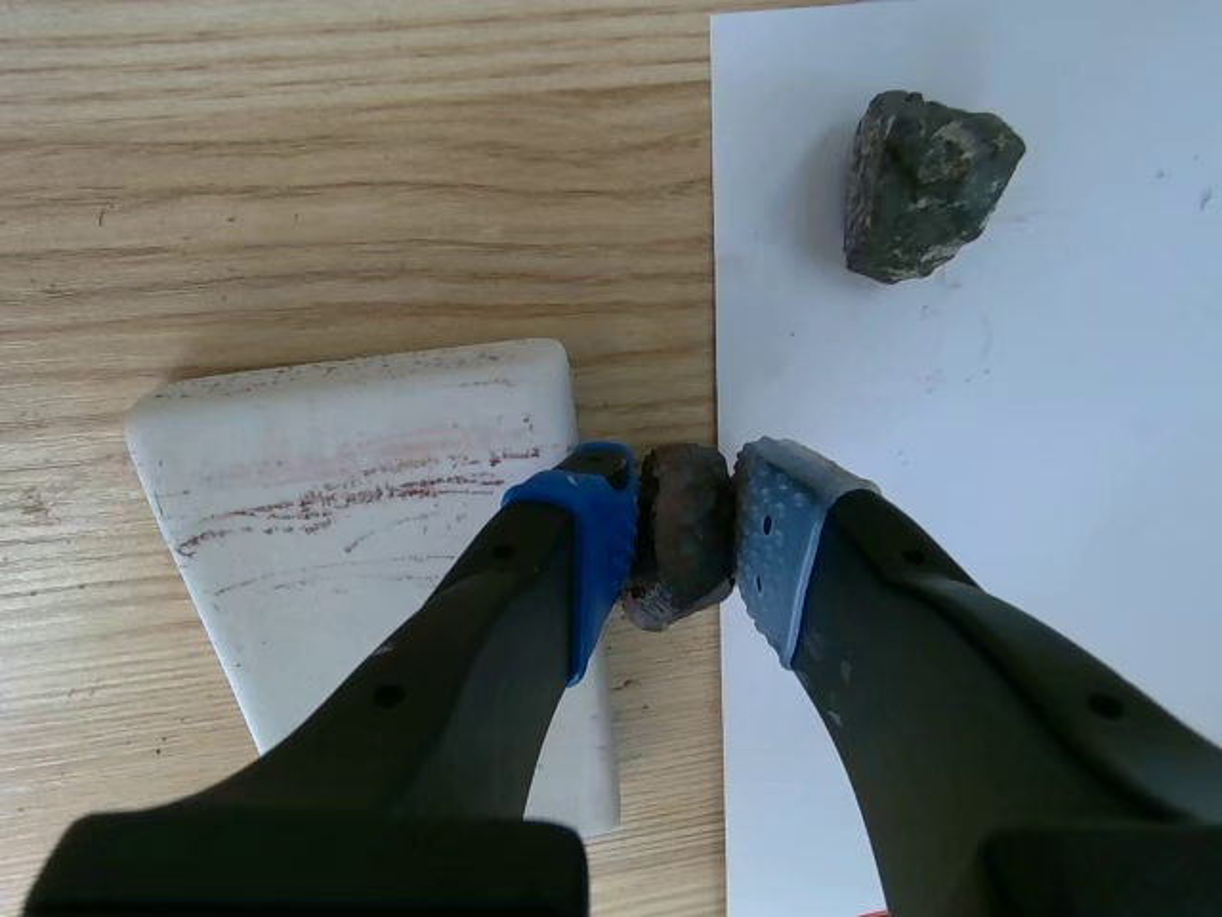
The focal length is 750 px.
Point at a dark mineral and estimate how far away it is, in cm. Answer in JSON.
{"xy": [930, 167], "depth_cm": 9.0}
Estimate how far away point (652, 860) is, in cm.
17.3
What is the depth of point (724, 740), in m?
0.157
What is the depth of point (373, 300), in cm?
10.8
